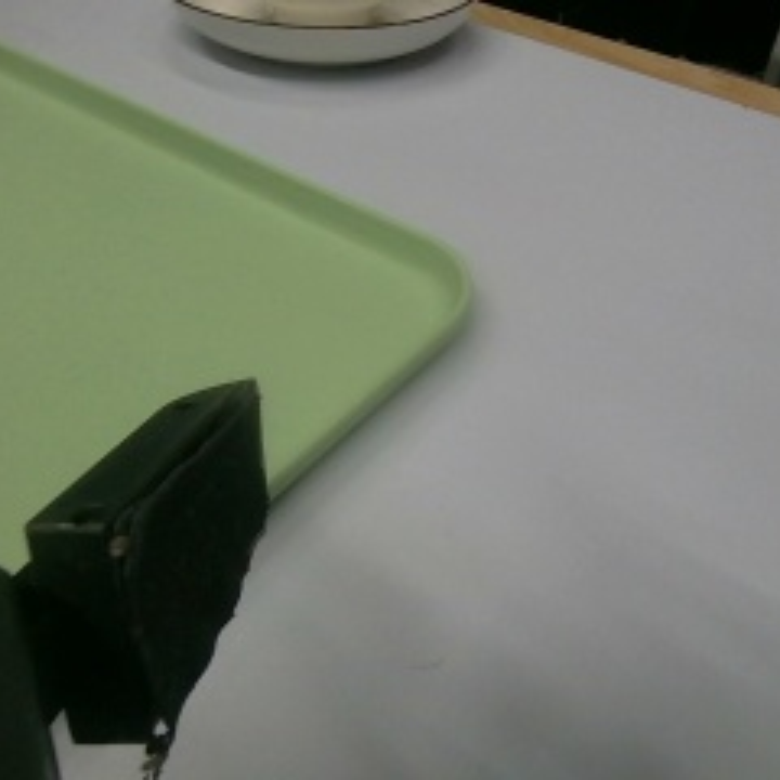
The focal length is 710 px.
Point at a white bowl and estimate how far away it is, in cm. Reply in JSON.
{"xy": [297, 40], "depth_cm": 34.7}
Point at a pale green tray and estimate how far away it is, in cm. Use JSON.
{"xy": [53, 268], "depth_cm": 24.4}
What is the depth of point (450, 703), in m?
0.151
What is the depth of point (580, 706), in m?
0.153
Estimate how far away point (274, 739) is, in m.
0.144
